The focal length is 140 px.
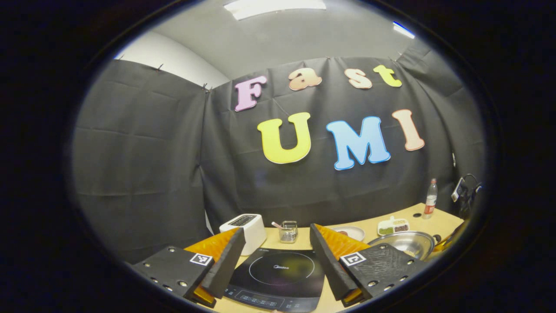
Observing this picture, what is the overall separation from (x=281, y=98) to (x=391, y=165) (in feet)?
2.991

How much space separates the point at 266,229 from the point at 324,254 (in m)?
0.851

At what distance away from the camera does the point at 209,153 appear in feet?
3.289

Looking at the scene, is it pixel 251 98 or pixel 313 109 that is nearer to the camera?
pixel 313 109

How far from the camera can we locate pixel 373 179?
68.6 centimetres

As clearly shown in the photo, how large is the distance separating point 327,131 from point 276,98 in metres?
0.470

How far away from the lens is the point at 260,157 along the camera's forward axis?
893mm

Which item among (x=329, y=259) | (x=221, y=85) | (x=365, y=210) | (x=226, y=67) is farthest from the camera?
(x=226, y=67)

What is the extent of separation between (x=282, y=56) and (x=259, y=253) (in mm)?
2907

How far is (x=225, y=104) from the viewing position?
41.87 inches

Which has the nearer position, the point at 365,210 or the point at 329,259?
the point at 329,259

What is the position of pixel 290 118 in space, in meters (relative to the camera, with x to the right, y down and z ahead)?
(0.083, -0.304, 0.859)

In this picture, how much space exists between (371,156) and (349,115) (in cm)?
32.1

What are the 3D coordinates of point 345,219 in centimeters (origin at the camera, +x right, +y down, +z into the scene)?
(42.6, 42.5, 72.2)

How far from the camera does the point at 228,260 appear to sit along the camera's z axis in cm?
8.4

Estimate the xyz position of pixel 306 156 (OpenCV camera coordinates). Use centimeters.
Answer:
(17.0, -2.5, 81.4)

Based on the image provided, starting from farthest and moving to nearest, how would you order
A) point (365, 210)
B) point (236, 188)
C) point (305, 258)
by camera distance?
point (236, 188) > point (365, 210) > point (305, 258)

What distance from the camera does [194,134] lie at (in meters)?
1.002

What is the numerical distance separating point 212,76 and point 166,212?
2483mm

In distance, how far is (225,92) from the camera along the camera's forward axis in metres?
1.097

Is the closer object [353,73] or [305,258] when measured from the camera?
[305,258]

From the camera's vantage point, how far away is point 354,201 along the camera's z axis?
714mm

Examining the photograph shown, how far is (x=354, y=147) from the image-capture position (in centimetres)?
73.6
